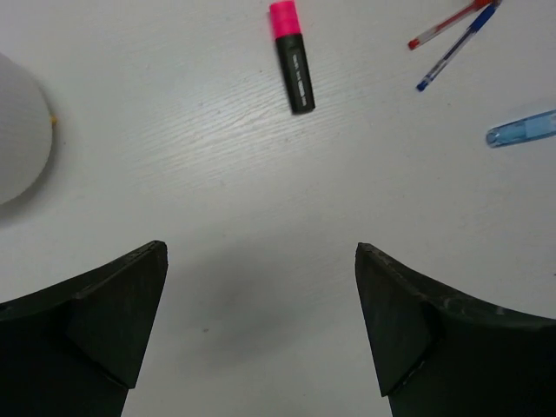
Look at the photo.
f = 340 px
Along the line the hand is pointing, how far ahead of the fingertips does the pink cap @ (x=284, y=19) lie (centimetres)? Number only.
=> 26.7
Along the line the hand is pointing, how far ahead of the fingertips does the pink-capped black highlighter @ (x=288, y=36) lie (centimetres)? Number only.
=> 25.6
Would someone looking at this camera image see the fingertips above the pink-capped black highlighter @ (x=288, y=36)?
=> nope
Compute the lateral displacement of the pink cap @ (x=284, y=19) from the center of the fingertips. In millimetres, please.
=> right 16
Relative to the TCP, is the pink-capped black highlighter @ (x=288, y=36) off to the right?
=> yep
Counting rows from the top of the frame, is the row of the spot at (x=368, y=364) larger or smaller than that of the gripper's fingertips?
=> larger
